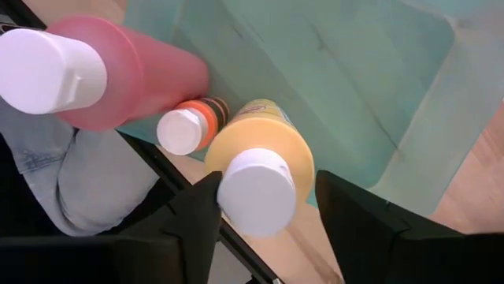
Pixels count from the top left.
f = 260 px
How far must the end effector travel sideways and vertically to aim directly at the pink bottle @ (134, 75)? Use a full sentence. -> Depth aside, aligning with the pink bottle @ (134, 75) needs a move of 6.0 centimeters left and 4.4 centimeters up.
Where does the yellow-orange bottle @ (264, 142) sit relative to the end effector, in its frame, along all three axes? Use a full sentence. -> Measured from the fingertips in the gripper frame, the yellow-orange bottle @ (264, 142) lies 0.5 centimeters left, 1.9 centimeters up and 0.2 centimeters forward.
what sideways move puts the gripper in line with the small orange bottle @ (193, 122)? Use a full sentence. -> Measured sideways from the fingers, the position of the small orange bottle @ (193, 122) is 4.3 centimeters left.
What's the forward offset of the pink bottle @ (134, 75) from the fingertips along the tool axis? Use a full sentence. -> Projected onto the approach axis, the distance from the fingertips to the pink bottle @ (134, 75) comes to 1.5 centimeters.
